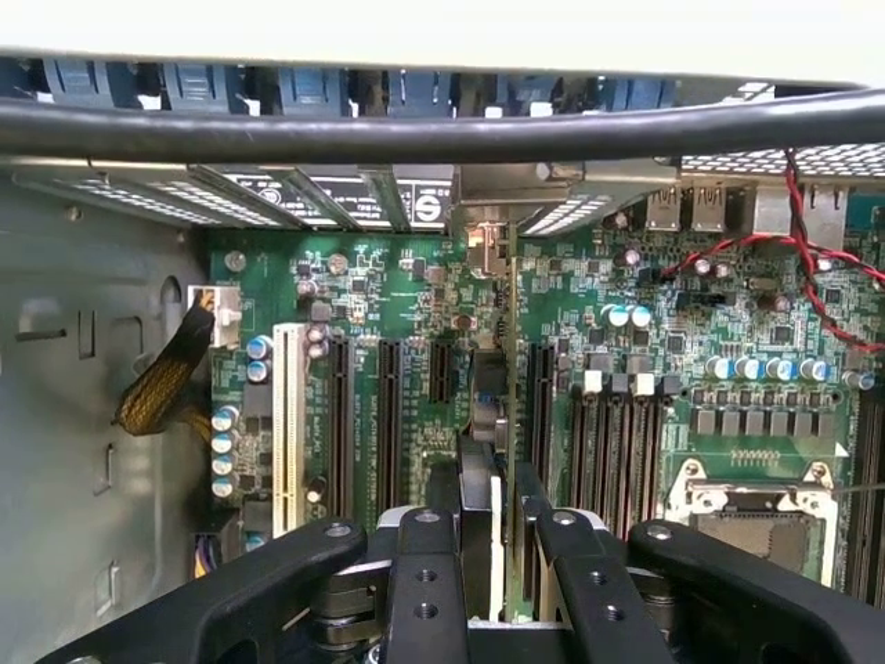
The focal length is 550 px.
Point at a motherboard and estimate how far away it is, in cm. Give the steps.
Pixel: (693, 397)
Opposite edges: (211, 372), (858, 414)
Apparent size = √((858 - 211)² + (414 - 372)²) = 648 px
Actual size ≈ 27.5 cm
Depth = focal length × actual size / apparent size = 550 × 27.5 / 648 = 23.3 cm
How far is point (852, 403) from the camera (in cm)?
23.0
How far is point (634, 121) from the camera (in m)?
0.080
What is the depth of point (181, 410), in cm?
20.8
